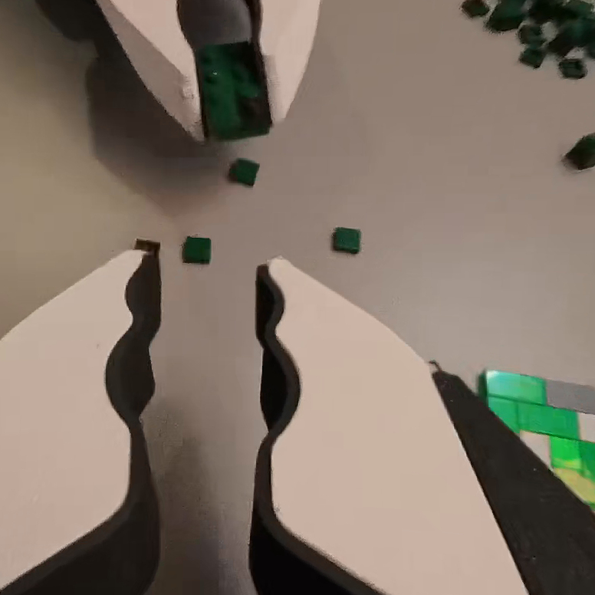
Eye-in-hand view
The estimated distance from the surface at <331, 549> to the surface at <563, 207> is 194 mm.
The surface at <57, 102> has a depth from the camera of 212 mm.
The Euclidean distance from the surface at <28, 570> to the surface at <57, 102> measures 190 mm.
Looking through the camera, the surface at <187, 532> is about 159 mm away.
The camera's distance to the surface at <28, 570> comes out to 61 mm.
